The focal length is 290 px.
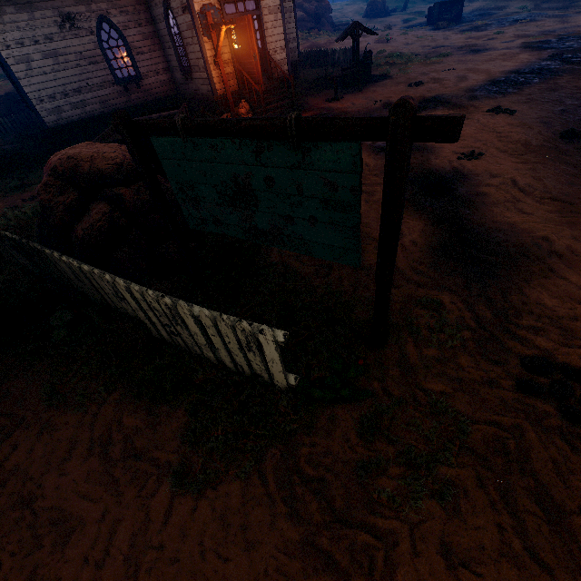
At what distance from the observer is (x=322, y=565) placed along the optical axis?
6.79 ft

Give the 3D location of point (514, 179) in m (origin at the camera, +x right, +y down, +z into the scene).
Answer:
(4.25, -2.11, 5.52)

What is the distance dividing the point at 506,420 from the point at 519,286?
1883 millimetres

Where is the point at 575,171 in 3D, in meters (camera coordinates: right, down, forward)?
(5.34, -2.24, 5.45)

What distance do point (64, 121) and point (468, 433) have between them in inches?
673

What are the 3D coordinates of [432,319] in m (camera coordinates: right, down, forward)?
(1.68, 0.34, 3.44)

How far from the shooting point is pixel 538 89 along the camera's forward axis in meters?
9.43

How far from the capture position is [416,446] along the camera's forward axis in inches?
98.4

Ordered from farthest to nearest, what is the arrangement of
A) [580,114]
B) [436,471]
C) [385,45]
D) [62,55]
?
[385,45], [62,55], [580,114], [436,471]

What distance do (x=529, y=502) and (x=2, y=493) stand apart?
4.53 m

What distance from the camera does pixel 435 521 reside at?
7.00 ft

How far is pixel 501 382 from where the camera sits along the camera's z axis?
2.78 meters

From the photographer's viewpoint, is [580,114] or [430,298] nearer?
[430,298]

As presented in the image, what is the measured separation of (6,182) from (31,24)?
603cm

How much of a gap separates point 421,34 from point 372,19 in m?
20.9

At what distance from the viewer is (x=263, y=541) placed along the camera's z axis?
7.21ft

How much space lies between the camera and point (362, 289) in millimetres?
3943

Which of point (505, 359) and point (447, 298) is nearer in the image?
point (505, 359)

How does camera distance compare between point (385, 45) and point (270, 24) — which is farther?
point (385, 45)

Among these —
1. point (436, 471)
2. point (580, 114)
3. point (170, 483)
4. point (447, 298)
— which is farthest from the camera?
point (580, 114)

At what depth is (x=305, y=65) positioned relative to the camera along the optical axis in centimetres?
2031

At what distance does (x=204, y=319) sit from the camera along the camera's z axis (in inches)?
108

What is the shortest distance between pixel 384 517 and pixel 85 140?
17.1m
